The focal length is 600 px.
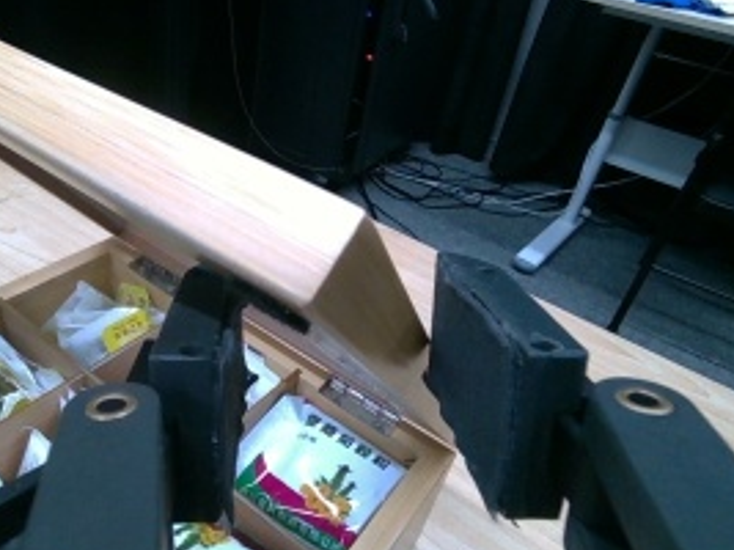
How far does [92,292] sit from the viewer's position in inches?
12.49

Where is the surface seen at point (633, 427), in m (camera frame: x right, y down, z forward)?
(0.028, 0.016, 0.068)

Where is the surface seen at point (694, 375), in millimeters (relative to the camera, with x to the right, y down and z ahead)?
(236, 73, 472)

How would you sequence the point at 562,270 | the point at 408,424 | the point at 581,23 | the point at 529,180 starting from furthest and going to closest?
the point at 529,180 → the point at 581,23 → the point at 562,270 → the point at 408,424

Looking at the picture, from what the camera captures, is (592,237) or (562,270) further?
(592,237)

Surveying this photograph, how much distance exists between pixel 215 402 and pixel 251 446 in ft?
0.64

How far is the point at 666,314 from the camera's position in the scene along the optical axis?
72.40 inches

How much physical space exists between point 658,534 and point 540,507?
0.085ft

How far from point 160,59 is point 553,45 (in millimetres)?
1333

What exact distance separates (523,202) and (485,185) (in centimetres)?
15.6

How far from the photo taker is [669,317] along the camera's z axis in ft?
6.01

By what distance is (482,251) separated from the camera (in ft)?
6.34

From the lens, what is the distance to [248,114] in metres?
1.85

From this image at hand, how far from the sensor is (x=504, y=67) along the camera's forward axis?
2.22 meters

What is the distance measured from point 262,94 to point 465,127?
93.2 cm

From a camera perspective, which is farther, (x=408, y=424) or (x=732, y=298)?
(x=732, y=298)

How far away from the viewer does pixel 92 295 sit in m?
0.32

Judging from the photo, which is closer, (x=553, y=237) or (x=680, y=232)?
(x=553, y=237)

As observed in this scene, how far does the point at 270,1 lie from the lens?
163.5 centimetres

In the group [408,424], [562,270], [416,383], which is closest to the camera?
[416,383]

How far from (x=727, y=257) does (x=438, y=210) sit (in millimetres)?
985

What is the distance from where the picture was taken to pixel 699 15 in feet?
4.82

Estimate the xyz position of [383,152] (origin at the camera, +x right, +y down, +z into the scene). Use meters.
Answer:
(0.052, -0.437, 2.145)
